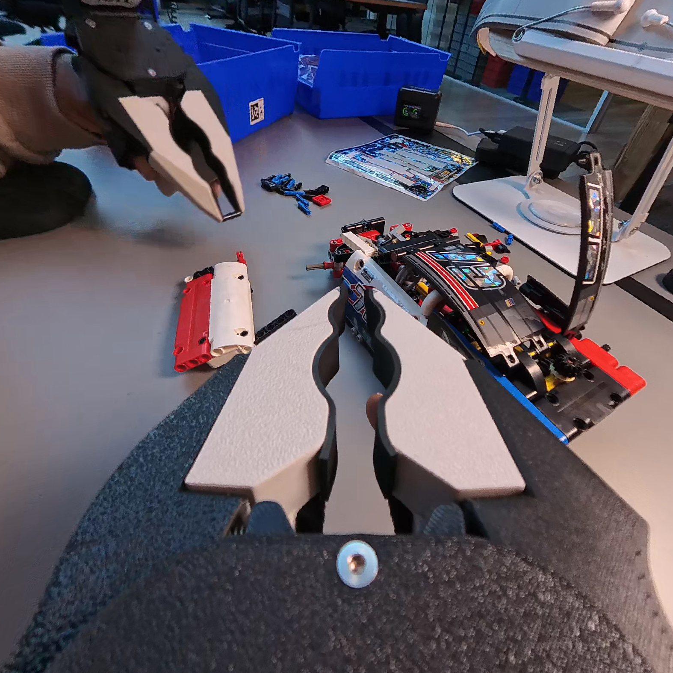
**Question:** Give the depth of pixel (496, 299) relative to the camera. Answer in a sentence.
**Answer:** The z-distance from the camera to pixel (496, 299) is 7.6 inches.

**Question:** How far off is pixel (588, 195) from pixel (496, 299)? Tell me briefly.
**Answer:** Straight-line distance, pixel (496, 299) to pixel (588, 195): 2.6 inches.

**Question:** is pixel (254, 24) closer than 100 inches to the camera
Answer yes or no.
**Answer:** no

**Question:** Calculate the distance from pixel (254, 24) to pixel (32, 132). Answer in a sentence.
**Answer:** The 3D distance between pixel (254, 24) and pixel (32, 132) comes to 189.2 inches.

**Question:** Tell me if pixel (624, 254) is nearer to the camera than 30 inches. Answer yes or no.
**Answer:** yes

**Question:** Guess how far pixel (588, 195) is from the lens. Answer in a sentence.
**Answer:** The camera sees pixel (588, 195) at a depth of 6.0 inches.

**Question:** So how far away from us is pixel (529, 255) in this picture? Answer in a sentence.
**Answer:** Pixel (529, 255) is at a depth of 13.6 inches.

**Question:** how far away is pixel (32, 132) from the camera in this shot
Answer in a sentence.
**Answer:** The picture puts pixel (32, 132) at a depth of 11.9 inches.

